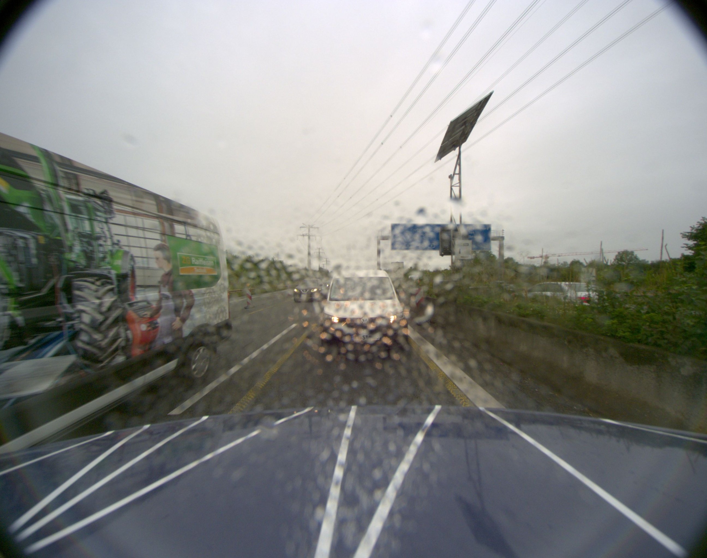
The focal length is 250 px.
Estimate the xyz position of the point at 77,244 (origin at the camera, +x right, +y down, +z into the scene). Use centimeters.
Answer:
(-242, -32, 217)

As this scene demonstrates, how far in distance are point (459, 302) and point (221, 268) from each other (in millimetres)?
5978

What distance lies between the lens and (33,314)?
5.91ft

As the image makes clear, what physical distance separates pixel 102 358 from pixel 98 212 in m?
1.38

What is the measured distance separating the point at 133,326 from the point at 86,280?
64 centimetres

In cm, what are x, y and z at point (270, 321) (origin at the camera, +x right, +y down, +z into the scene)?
(-348, 164, 1024)

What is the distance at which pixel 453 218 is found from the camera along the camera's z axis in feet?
30.9

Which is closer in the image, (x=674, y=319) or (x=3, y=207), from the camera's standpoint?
(x=3, y=207)

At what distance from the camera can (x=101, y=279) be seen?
7.65 feet

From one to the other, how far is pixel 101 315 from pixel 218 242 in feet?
8.17

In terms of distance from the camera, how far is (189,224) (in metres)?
3.77

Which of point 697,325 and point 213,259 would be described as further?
point 213,259

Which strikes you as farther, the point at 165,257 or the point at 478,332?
the point at 478,332

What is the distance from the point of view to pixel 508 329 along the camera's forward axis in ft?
14.3

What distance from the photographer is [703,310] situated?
208 centimetres

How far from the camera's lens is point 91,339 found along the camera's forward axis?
86.8 inches

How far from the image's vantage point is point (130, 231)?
8.86ft

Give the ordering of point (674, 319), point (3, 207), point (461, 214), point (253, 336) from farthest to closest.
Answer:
point (461, 214) > point (253, 336) > point (674, 319) > point (3, 207)

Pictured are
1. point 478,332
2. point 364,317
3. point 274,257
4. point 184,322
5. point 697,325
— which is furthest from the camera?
point 274,257

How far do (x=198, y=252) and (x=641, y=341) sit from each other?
5.57 metres

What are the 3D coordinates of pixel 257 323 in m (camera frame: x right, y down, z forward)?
(-3.89, 1.67, 9.88)

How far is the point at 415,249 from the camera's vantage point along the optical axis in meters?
39.7

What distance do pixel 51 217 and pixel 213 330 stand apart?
253 cm
